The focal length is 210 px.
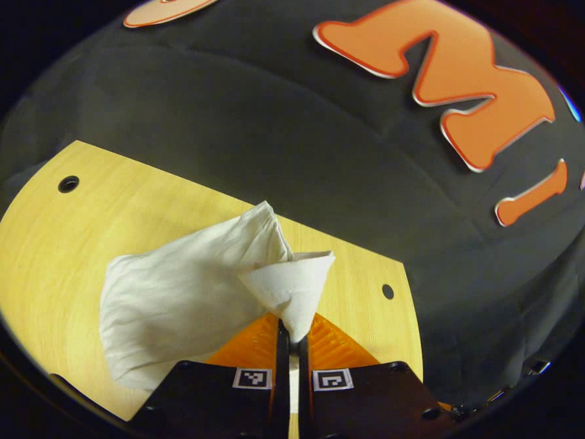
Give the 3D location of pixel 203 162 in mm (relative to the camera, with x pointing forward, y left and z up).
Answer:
(367, 170, 125)

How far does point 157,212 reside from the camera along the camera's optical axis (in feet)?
1.14

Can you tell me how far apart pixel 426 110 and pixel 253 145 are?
292 millimetres

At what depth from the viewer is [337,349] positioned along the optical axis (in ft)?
0.27

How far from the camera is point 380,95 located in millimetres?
232

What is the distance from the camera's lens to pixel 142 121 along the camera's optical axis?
27.4 centimetres

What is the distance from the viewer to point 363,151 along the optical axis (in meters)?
0.32

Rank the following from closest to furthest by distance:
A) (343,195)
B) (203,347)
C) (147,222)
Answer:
(203,347) < (147,222) < (343,195)

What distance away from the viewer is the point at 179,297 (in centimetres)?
23.6

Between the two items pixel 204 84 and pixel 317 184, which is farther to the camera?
pixel 317 184

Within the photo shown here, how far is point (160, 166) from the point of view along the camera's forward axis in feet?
1.22

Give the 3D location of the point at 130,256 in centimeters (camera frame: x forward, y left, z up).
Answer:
(24.1, 24.1, -5.9)

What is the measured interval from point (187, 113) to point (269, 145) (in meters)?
0.16

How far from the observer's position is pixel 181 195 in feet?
1.31

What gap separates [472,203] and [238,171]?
536 mm

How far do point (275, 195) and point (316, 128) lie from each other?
0.615ft

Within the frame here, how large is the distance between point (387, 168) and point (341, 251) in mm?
289

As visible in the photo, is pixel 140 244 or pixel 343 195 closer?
pixel 140 244

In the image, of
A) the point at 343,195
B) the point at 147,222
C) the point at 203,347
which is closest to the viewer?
the point at 203,347

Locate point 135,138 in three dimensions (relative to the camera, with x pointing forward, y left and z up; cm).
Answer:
(30.3, 30.9, 18.6)

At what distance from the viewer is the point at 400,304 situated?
549 millimetres

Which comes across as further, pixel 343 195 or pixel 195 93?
pixel 343 195

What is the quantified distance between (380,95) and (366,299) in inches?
20.16
